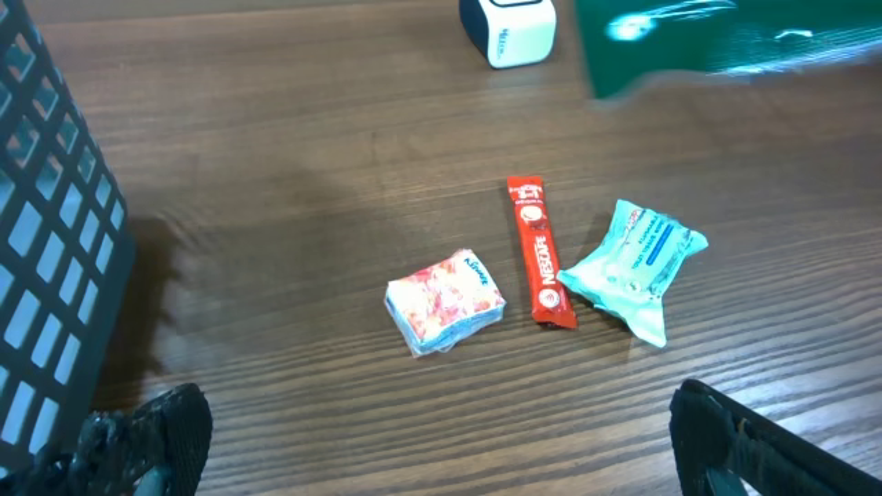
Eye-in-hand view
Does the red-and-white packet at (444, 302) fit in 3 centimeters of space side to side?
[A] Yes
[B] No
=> [B]
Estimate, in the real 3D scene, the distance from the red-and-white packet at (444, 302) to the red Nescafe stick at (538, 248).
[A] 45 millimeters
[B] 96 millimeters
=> [B]
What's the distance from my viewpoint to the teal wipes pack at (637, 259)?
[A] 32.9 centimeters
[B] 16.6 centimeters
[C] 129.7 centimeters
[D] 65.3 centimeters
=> [A]
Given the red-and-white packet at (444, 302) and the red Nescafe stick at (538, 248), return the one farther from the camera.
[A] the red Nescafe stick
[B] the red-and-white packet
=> [A]
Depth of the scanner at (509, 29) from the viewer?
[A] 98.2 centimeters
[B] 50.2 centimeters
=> [B]
